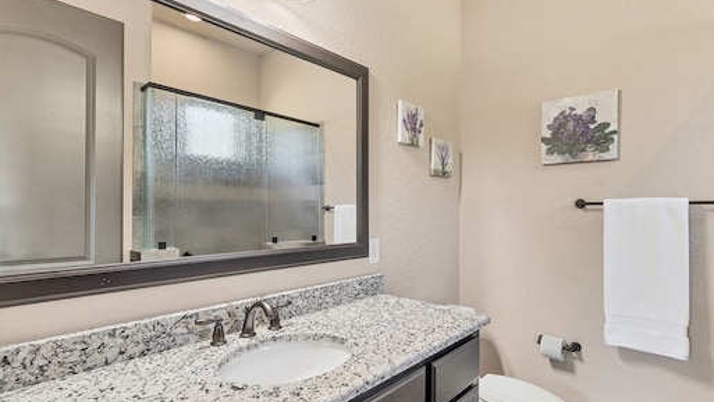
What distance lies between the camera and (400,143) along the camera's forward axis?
1849 mm

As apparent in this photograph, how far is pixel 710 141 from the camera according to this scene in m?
1.59

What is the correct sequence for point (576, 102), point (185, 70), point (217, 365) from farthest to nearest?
point (576, 102)
point (185, 70)
point (217, 365)

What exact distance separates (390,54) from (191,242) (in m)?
1.28

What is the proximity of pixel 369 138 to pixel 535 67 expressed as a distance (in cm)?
107

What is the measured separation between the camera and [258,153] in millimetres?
1299

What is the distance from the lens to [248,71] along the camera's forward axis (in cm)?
128

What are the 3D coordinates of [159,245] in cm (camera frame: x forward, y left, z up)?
(104, 55, -13)

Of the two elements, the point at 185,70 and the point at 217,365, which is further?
the point at 185,70

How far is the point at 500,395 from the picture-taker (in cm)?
165

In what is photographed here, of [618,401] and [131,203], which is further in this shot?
[618,401]

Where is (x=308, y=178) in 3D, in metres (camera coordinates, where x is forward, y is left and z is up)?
(1.48, 0.19, 0.09)

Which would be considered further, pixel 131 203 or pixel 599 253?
pixel 599 253

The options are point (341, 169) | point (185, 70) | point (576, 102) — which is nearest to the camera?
point (185, 70)

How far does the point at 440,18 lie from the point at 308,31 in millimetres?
1052

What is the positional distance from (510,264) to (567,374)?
2.00 feet

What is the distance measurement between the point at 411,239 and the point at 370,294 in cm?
42

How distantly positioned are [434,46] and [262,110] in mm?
1240

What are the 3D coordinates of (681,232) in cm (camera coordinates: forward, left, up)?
(157, -136, -14)

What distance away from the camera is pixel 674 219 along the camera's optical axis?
62.7 inches

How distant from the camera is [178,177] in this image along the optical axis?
1.09 m

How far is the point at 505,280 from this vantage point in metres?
2.11

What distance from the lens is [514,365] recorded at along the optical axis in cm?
207
